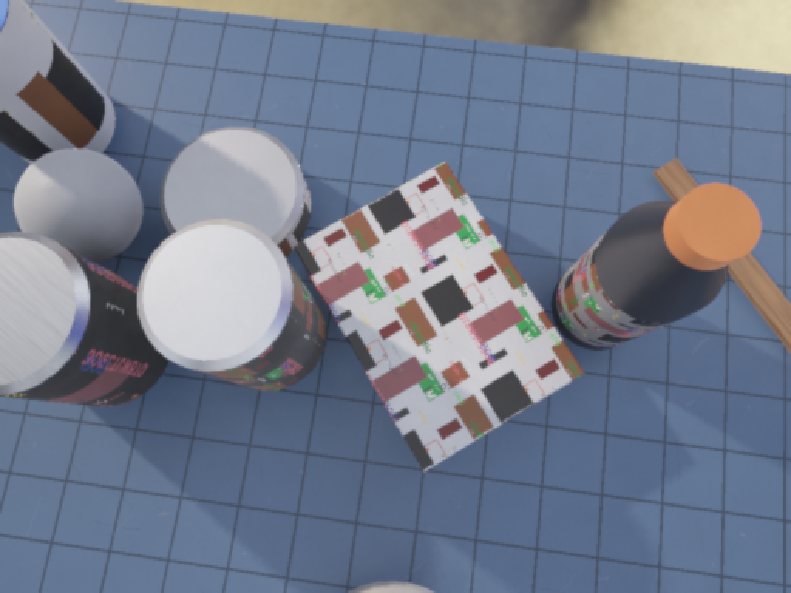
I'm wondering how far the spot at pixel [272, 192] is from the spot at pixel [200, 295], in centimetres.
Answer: 12
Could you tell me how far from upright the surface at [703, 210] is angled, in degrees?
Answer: 90
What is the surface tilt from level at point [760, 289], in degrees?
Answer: 1
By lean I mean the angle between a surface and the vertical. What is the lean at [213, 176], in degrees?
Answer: 90
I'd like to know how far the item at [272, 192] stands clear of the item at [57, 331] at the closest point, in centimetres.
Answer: 3
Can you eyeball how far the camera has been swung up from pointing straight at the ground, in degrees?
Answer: 13
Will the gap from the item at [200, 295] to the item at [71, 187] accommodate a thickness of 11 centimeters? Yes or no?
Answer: no
